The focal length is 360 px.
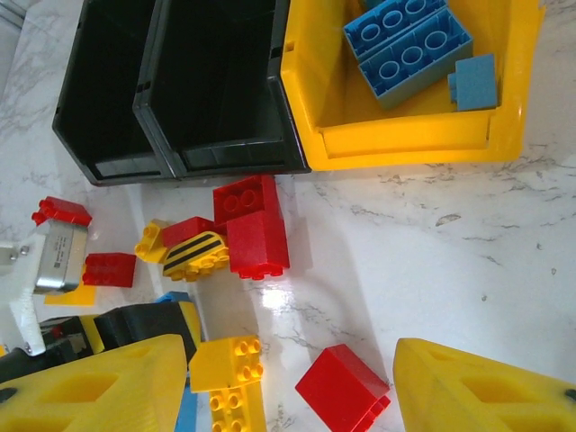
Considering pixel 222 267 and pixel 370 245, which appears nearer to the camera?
pixel 370 245

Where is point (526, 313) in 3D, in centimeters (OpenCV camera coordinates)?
(12.8, 5.1, 18.8)

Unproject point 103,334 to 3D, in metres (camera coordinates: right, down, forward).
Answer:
(-0.109, 0.068, 0.208)

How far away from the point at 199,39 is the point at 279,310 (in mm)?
239

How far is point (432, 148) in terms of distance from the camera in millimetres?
197

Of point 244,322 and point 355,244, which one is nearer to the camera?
point 355,244

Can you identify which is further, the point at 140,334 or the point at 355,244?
the point at 355,244

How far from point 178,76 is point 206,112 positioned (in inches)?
1.51

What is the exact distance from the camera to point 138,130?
38.5cm

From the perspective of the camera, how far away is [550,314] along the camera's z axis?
0.18 m

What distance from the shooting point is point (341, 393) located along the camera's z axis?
0.19 metres

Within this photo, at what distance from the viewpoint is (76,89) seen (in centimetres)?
33.4

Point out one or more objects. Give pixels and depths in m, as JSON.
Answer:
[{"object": "lone red lego", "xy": [342, 387], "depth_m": 0.195}]

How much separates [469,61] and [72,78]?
0.34 metres

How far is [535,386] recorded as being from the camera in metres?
0.07

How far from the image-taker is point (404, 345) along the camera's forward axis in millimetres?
85

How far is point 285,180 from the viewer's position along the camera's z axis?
0.921ft

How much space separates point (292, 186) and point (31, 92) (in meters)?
0.51
